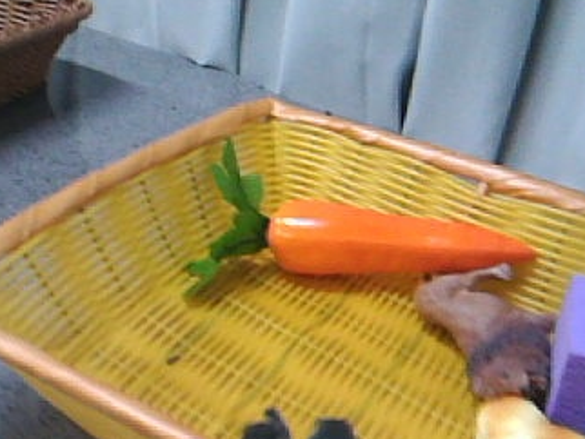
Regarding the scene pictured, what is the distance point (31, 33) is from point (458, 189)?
0.309 meters

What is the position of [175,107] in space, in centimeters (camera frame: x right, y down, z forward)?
(-9.1, -8.6, 69.1)

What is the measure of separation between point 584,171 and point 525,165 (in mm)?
47

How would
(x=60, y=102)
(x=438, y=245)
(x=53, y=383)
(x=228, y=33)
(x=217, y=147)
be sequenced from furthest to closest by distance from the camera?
(x=228, y=33) > (x=60, y=102) > (x=217, y=147) > (x=438, y=245) > (x=53, y=383)

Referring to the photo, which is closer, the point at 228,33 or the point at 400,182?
the point at 400,182

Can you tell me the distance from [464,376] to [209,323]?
12.7 cm

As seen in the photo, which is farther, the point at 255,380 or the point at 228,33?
the point at 228,33

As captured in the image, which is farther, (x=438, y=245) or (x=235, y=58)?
(x=235, y=58)

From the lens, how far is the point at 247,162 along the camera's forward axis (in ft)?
1.718

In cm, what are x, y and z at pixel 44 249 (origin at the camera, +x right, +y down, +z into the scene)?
(-11.0, 1.3, 39.5)

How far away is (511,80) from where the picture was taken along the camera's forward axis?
0.654 m

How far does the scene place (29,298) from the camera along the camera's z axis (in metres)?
0.383

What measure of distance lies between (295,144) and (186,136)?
0.081 metres

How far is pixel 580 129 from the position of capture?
64.9cm

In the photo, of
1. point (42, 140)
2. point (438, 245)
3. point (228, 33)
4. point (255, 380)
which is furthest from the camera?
point (228, 33)

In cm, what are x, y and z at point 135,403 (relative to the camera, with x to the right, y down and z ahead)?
(-5.1, 6.0, 28.7)

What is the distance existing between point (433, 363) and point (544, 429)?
0.092 meters

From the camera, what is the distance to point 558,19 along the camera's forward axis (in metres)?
0.636

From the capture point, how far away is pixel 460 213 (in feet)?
1.625

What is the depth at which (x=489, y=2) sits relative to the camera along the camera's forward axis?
2.059 ft

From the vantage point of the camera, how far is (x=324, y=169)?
0.532m

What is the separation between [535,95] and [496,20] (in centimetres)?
6.8

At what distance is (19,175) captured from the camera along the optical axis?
0.568 metres
